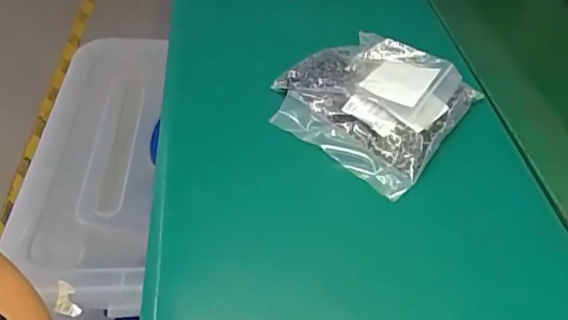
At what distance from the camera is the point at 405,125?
42.2cm

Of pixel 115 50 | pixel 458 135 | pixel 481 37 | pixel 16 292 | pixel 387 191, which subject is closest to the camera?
pixel 16 292

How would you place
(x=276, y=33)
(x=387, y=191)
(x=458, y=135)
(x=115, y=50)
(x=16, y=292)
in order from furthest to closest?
(x=276, y=33), (x=115, y=50), (x=458, y=135), (x=387, y=191), (x=16, y=292)

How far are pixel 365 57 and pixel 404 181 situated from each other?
12.8 cm

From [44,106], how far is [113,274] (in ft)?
3.457

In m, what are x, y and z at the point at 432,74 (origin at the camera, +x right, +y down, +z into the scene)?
(0.131, -0.075, 0.456)

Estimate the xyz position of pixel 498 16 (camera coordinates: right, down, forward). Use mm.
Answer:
(378, -252, 905)

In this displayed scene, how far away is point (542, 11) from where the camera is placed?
100.0 centimetres

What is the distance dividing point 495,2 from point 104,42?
0.779 m

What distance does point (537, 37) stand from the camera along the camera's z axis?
3.182 feet

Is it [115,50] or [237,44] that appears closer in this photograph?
[115,50]

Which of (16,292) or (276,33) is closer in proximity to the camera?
(16,292)

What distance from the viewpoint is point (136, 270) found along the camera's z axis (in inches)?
28.49

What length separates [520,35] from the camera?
0.952m

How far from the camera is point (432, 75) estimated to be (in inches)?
17.94

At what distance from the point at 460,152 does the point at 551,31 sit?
699 mm

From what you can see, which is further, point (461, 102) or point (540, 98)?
point (540, 98)

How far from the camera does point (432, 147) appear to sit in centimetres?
42.4

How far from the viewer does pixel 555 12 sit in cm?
99.8

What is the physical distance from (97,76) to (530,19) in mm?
855

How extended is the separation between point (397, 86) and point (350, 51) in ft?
0.239

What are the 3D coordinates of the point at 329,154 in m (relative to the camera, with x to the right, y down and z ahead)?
(0.037, -0.005, 0.423)

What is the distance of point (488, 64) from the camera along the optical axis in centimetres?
100.5
